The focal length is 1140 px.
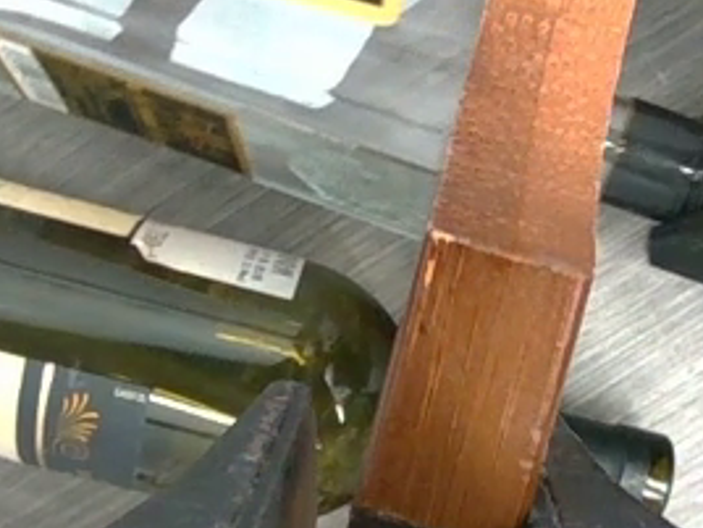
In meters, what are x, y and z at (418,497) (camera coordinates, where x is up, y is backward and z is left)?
(-0.021, -0.101, -0.006)

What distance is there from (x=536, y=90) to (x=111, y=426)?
207 mm

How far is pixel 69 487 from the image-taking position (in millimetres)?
378

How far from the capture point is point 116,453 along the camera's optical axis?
298mm

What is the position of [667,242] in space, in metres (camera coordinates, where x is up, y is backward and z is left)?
(0.005, -0.286, -0.081)

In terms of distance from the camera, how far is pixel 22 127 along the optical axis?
37.4 centimetres

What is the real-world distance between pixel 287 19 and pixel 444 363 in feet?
0.555

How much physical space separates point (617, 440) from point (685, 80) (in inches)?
4.51

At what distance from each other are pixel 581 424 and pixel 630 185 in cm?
7.9

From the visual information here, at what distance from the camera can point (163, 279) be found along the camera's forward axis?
30.3 cm

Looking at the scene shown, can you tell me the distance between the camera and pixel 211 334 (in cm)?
30.1

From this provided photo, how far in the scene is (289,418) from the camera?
13.0cm

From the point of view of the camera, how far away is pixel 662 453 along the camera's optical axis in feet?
1.041

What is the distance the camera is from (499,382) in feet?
0.329

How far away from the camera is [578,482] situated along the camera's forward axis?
104mm

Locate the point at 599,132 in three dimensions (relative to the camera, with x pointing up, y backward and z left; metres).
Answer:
(0.013, -0.111, -0.025)

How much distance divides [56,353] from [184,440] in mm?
39
